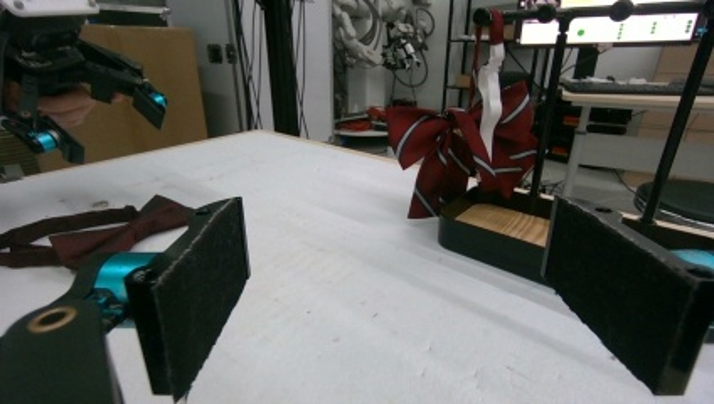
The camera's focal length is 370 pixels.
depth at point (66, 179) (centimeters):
49
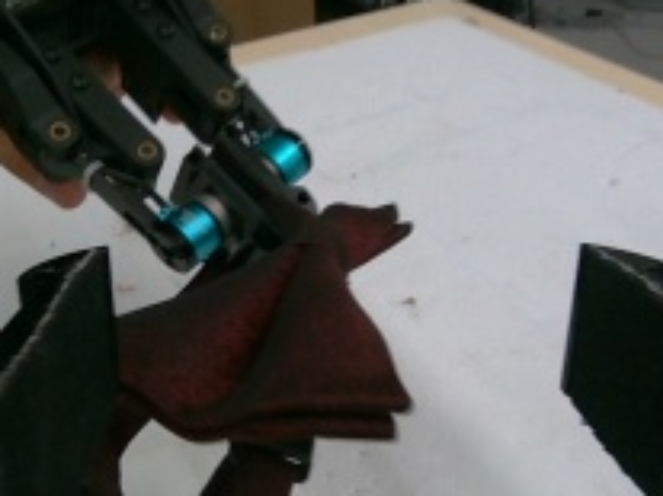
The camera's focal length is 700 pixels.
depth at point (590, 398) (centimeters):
10
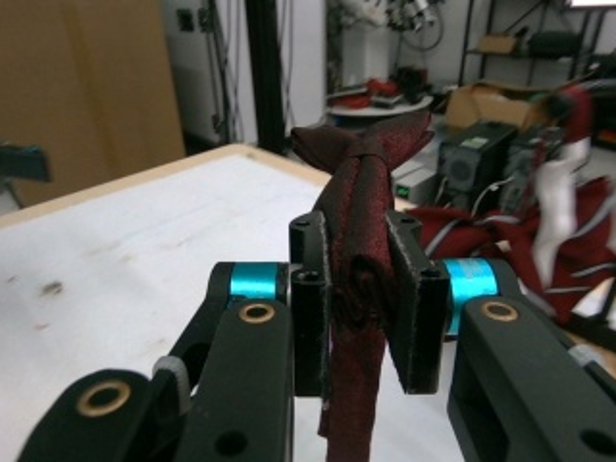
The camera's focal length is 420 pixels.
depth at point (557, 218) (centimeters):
24
